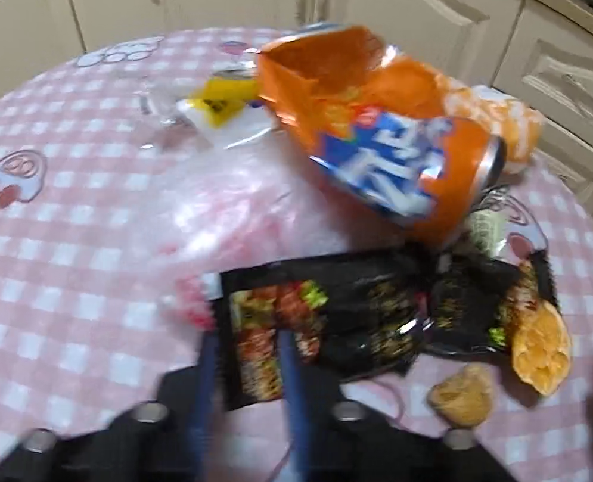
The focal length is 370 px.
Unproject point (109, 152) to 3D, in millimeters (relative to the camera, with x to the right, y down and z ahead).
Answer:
(-108, -53, 191)

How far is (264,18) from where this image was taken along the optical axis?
0.727 m

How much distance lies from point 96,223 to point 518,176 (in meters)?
0.257

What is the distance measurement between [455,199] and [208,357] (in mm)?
88

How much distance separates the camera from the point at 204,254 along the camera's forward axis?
0.118 meters

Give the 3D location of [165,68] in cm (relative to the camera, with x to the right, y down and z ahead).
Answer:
(-9.5, -13.3, 24.4)

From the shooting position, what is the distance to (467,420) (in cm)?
11.9

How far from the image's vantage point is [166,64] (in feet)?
0.810

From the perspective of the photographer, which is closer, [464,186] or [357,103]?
[464,186]

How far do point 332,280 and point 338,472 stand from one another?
0.069 m

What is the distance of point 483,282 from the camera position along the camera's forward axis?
5.68 inches

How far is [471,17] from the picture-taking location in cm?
54.7

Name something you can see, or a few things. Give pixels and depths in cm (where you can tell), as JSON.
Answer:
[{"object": "round pink checked table", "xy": [4, 268], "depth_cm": 14.2}, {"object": "black wrapper", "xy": [332, 322], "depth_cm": 12.4}, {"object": "orange can", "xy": [409, 173]}, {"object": "clear plastic bag", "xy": [219, 208]}, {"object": "orange peel", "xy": [539, 352], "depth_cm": 11.9}, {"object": "torn orange bag", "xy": [332, 83], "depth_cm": 13.7}]

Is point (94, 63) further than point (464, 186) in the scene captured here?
Yes

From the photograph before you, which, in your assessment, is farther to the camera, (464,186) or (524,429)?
(524,429)

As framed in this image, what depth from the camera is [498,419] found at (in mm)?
128

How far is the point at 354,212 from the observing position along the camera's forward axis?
0.425ft

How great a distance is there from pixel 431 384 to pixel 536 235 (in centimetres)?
11.9
